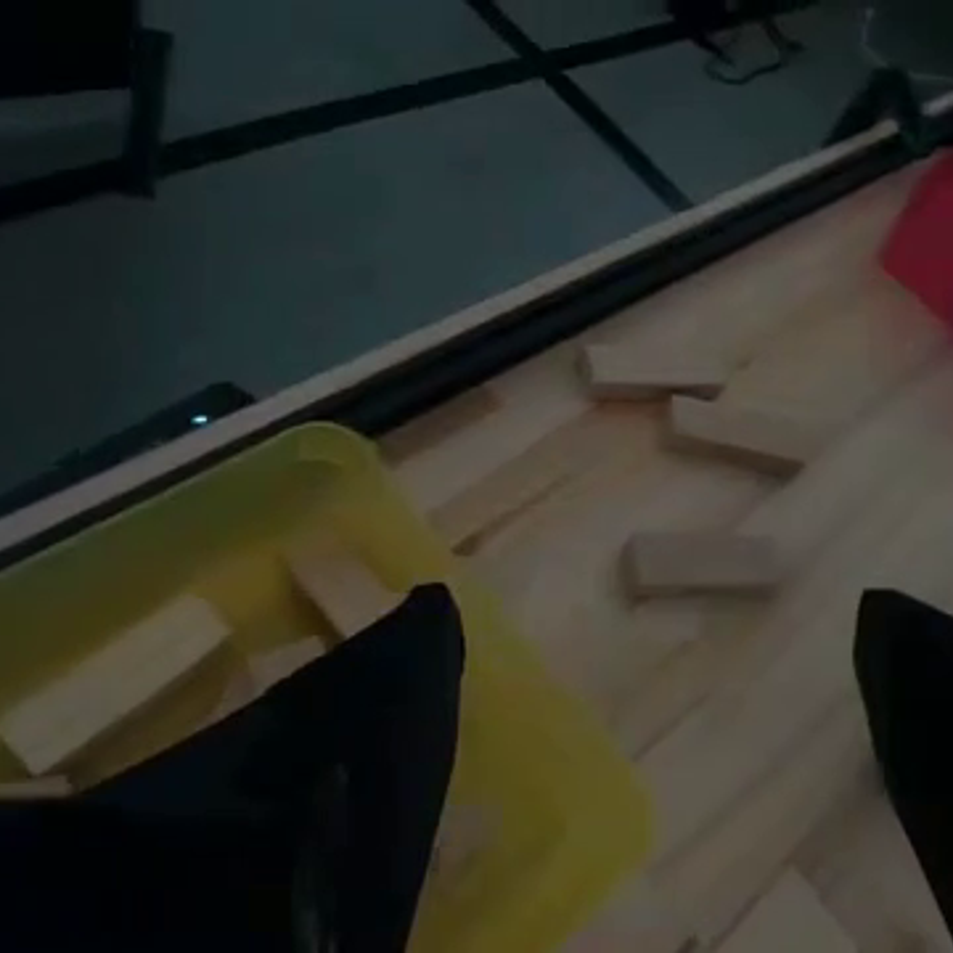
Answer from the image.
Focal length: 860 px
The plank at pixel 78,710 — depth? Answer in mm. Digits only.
278
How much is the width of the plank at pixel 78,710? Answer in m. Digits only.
0.026
